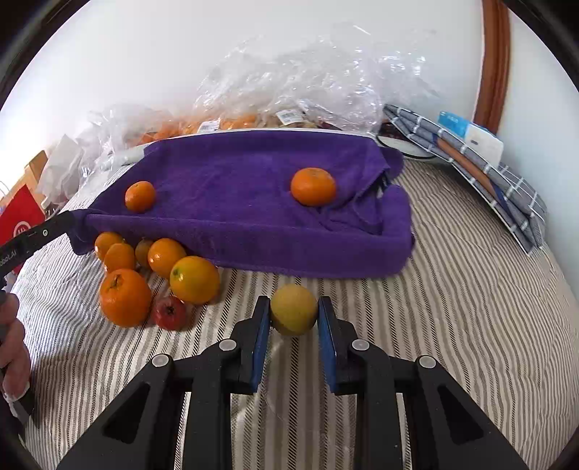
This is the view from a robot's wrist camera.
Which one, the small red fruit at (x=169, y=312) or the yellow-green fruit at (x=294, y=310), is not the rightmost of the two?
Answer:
The small red fruit
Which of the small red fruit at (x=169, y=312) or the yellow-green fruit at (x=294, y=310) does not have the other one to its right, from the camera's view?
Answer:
The yellow-green fruit
